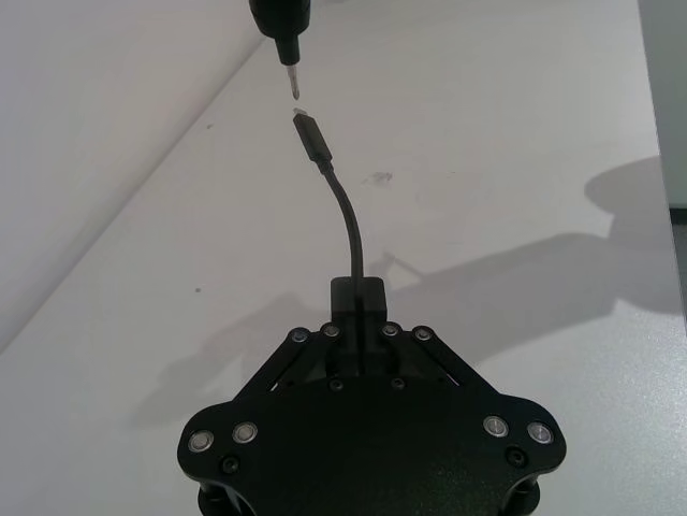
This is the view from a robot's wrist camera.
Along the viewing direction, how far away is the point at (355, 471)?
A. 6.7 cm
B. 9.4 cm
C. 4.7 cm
B. 9.4 cm

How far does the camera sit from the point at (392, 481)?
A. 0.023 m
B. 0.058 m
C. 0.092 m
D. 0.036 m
C. 0.092 m

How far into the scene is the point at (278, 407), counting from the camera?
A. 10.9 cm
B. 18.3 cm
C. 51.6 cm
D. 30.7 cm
A. 10.9 cm

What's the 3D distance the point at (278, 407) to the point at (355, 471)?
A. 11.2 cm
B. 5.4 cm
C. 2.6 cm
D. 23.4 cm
C. 2.6 cm

